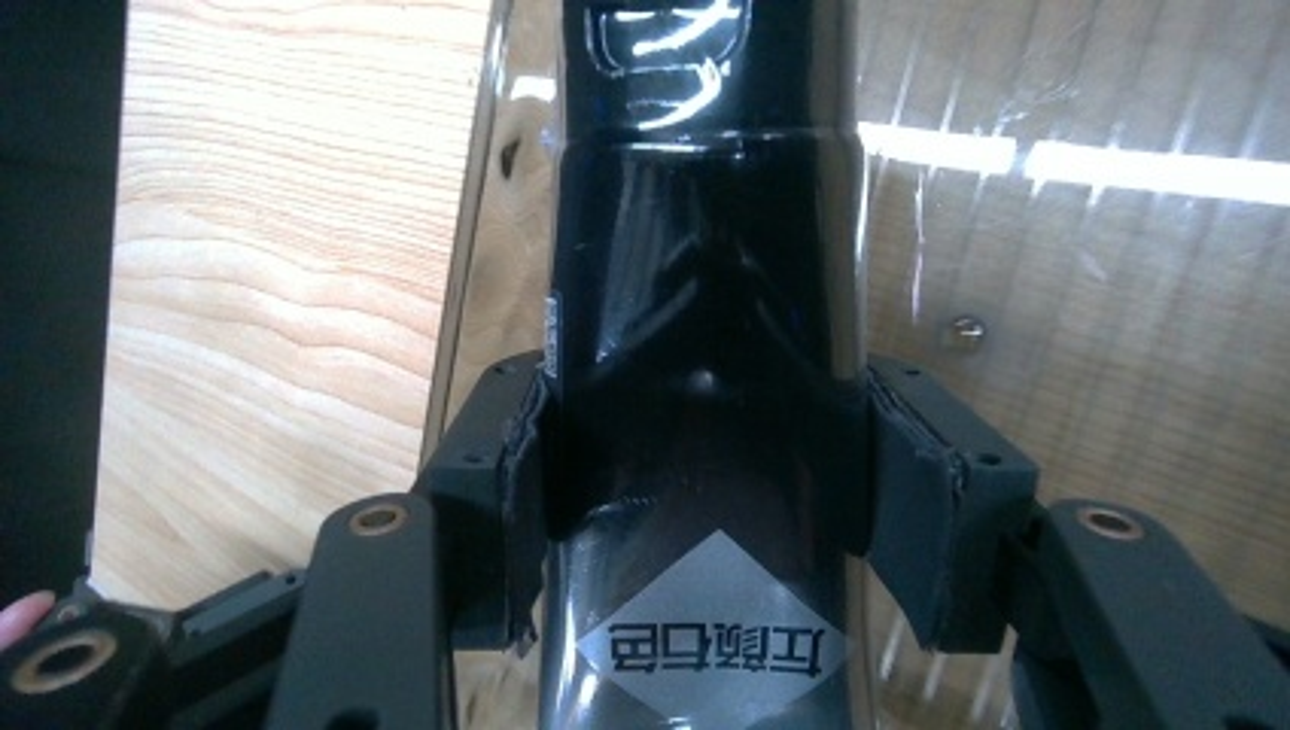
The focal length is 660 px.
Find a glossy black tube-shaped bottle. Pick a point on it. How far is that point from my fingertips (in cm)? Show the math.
Where the fingertips would meet: at (696, 403), depth ≈ 11.2 cm
Glossy black tube-shaped bottle: at (704, 430), depth ≈ 8.3 cm
Ahead = object depth - fingertip depth = 8.3 - 11.2 = -2.9 cm
Right of the fingertips ≈ -0.1 cm
Down from the fingertips ≈ 0.2 cm
Straight-line distance = √(ahead² + right² + down²) = √((-2.9)² + (-0.1)² + 0.2²) = 2.9 cm
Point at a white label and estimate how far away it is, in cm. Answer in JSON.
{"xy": [713, 646], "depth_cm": 8.3}
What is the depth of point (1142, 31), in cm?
12.5
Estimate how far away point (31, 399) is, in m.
0.333
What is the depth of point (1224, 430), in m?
0.126
